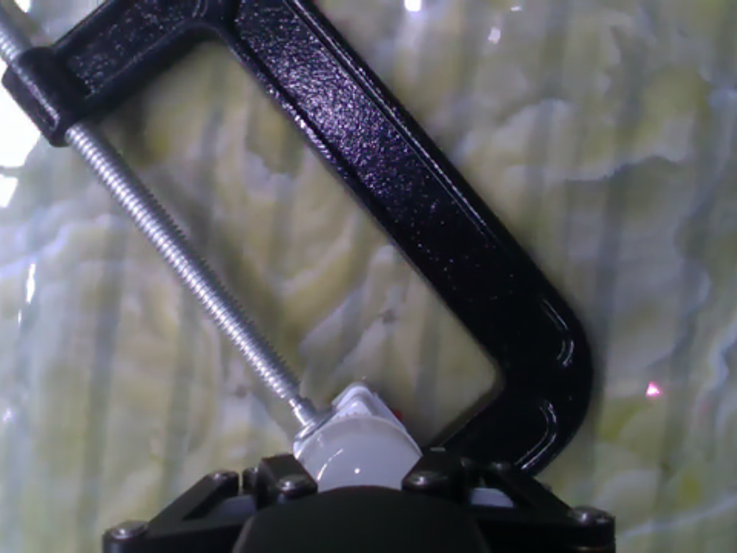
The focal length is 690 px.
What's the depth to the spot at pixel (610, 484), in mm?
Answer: about 336mm
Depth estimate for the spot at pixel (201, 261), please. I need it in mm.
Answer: about 327mm
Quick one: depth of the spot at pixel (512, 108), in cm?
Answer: about 33.2cm
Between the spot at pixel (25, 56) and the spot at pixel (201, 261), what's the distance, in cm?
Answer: about 12.4cm
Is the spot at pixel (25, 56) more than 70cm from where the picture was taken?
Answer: no
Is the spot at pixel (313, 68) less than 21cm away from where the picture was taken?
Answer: no
